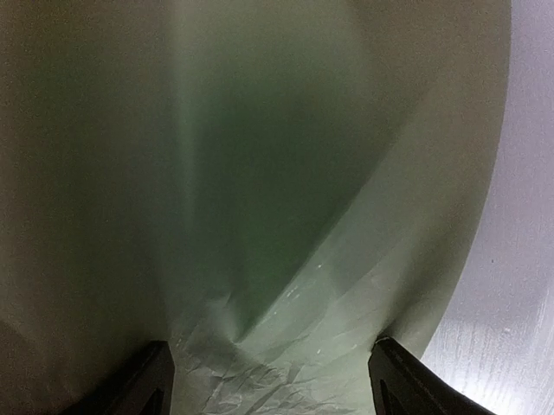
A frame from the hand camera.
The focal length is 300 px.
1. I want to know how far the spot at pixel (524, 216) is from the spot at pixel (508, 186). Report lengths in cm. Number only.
1.0
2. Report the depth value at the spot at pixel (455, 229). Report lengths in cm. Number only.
7.5
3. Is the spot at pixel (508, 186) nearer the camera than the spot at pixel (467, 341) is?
yes
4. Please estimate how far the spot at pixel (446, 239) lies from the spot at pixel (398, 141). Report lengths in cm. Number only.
3.2
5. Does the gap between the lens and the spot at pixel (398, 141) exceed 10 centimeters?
no
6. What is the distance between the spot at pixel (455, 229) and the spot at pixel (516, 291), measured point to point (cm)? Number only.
3.0
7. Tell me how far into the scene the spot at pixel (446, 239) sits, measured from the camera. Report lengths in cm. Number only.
7.8
